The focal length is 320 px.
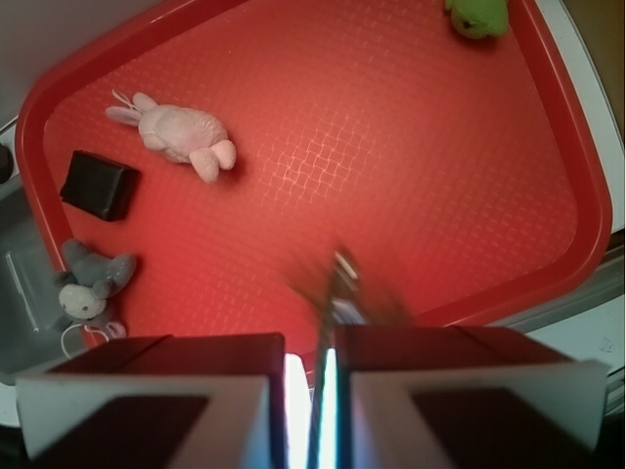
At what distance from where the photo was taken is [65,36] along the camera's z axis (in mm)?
232

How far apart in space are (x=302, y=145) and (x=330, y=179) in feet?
0.106

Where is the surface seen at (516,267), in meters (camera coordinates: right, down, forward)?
(0.162, 0.021, 0.231)

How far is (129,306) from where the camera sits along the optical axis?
0.861 ft

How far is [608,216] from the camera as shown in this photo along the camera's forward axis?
20.6 cm

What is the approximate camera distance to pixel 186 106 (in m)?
0.242

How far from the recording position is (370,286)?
0.242 meters

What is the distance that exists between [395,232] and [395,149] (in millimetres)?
60

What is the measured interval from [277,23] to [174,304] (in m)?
0.230

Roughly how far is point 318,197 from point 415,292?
0.101 m

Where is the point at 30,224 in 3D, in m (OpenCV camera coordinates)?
(-0.251, -0.014, 0.286)

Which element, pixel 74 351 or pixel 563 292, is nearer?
pixel 563 292

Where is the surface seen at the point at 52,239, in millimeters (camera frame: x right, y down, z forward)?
(-200, 0, 252)

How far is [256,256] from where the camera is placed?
248 mm

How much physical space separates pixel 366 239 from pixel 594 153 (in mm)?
169

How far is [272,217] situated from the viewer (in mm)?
244

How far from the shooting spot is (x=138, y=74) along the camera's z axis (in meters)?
0.245

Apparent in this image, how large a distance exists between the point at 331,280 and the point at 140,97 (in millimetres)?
202

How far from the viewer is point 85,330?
253 millimetres
